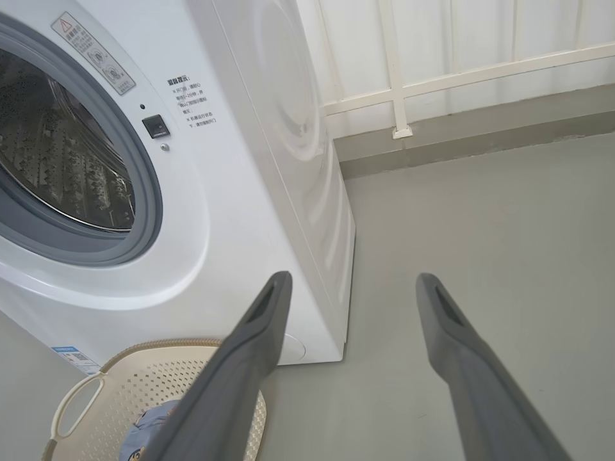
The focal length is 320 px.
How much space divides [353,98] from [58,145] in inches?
30.96

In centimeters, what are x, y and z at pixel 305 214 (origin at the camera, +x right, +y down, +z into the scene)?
(-0.3, -2.3, 46.2)

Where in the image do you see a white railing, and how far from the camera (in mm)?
(513, 71), 890 mm

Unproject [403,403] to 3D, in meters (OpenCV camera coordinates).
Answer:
(0.146, 0.264, 0.469)

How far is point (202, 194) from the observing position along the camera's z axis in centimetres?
37.8

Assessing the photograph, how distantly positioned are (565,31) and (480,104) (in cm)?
31.9

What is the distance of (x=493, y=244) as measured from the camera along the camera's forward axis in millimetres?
660

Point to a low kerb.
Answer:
(543, 127)

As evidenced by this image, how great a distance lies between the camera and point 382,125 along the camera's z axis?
1.13 meters

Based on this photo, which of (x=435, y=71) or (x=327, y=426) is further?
(x=435, y=71)

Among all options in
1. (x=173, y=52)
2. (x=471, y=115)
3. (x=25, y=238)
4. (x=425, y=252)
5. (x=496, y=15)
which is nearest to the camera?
(x=173, y=52)

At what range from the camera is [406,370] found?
508 mm

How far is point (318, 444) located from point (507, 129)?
0.98 meters

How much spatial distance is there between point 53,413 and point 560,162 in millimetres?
1371

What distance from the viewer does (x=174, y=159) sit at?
371 mm

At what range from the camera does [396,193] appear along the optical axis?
957 mm

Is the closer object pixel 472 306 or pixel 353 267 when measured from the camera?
pixel 472 306

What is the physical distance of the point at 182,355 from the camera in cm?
56.9

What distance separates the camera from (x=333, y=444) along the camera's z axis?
0.46m
